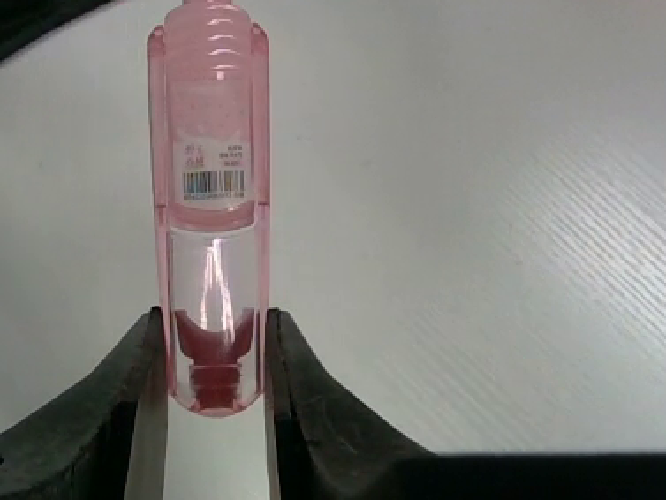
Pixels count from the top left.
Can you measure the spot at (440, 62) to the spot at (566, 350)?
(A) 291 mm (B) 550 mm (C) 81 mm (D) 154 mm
D
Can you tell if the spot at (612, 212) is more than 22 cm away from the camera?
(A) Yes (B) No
A
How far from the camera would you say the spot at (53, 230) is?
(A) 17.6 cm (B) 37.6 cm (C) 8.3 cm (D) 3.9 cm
B
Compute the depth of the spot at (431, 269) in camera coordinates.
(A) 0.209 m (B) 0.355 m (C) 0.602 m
B
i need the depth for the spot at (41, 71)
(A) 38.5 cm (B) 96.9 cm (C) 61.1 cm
A
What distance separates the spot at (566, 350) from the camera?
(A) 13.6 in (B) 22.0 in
A
